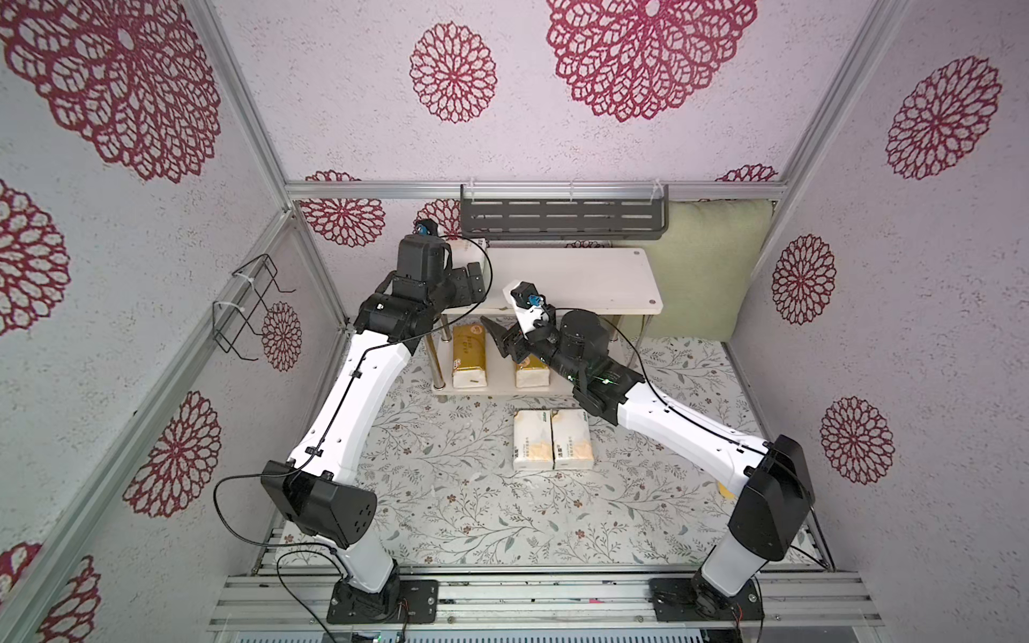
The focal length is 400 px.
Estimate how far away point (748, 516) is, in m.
0.465
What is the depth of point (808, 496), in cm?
48.9
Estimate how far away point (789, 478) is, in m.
0.495
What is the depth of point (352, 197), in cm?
98.1
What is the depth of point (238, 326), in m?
0.772
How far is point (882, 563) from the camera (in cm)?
73.9
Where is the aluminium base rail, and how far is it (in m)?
(285, 604), 0.755 m
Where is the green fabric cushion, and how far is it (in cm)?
(699, 269), 100.1 cm
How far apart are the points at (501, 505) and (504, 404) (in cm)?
25.9
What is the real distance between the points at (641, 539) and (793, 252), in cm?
76.8
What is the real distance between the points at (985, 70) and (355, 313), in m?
1.397
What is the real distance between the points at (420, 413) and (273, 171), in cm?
64.9
